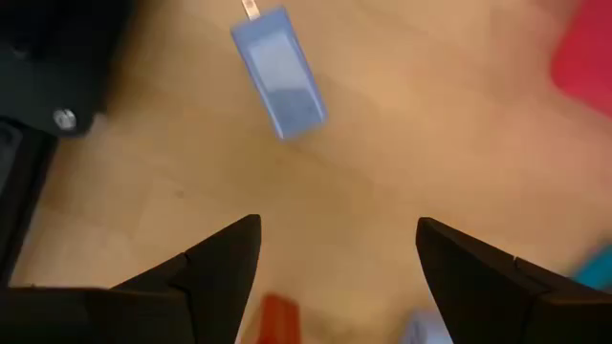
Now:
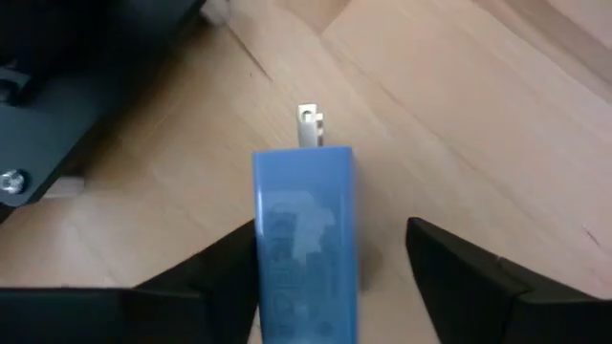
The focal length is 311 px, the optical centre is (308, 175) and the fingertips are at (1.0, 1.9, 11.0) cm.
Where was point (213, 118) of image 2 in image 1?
[193, 31]
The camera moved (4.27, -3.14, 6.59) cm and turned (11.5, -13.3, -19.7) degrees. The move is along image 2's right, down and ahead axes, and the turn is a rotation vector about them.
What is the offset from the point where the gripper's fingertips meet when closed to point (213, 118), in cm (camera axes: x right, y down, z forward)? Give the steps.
Match in image 1: (193, 31)
Lens distortion: small
Corrected for the turn = (193, 31) rotated by (-11.5, 13.3, 19.7) degrees = (312, 89)
Shift in x = 312 − 213 = 99 px
Pixels from centre = 312 − 308 = 4 px
Depth = (focal length × move right − pixels from centre × move ahead) / shift = (311 × 4.27 − 4 × 6.59) / 99 = (1327.97 − 26.36) / 99 = 1301.61 / 99 = 13.1 cm
Right of the camera = (x − centre x) × depth / focal length = (213 − 308) × 13.1 / 311 = -4.0 cm
Down from the camera = (y − centre y) × depth / focal length = (118 − 175) × 13.1 / 311 = -2.4 cm
Offset = (right, down, depth) − fingertips = (-4.0, -2.4, 13.1) − (1.0, 1.9, 11.0) = (-5.0, -4.3, 2.1) cm
Between the fingers? no
